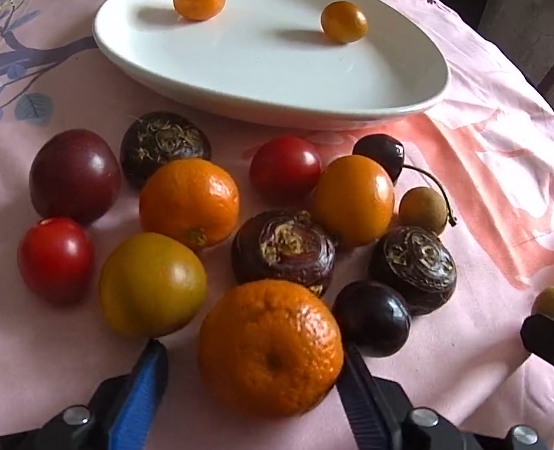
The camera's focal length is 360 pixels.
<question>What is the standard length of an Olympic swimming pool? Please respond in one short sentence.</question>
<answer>A standard Olympic swimming pool is 50 metres long.</answer>
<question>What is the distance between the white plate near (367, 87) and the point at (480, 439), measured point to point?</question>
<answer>22.1 cm.</answer>
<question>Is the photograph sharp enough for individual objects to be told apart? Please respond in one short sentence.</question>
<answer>Yes, the image is somewhat soft, but the individual objects can be told apart.</answer>
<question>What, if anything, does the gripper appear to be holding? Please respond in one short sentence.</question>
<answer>The gripper does not clearly appear to be holding anything, although its fingers are on either side of an orange citrus fruit.</answer>
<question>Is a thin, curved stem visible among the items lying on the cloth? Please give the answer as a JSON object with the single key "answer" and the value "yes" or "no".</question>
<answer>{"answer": "yes"}</answer>
